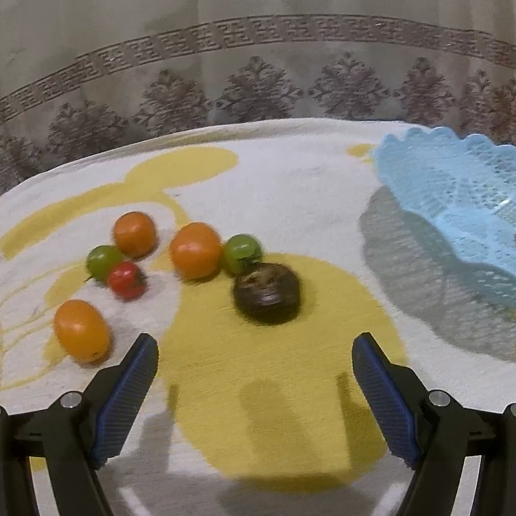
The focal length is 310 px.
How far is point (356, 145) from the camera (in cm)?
32.1
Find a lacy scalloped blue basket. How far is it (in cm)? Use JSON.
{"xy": [466, 194], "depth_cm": 22.6}
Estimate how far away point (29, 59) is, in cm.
34.9
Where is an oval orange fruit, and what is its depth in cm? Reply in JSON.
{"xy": [196, 250], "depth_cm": 20.0}
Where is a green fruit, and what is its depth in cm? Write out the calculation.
Location: (243, 250)
Endpoints: (223, 263), (258, 241)
Apparent size = √((258 − 223)² + (263 − 241)²) = 41 px
Actual size ≈ 2.7 cm
Distance from the camera = focal length × actual size / apparent size = 310 × 2.7 / 41 = 20.4 cm
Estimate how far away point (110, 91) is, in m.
0.417
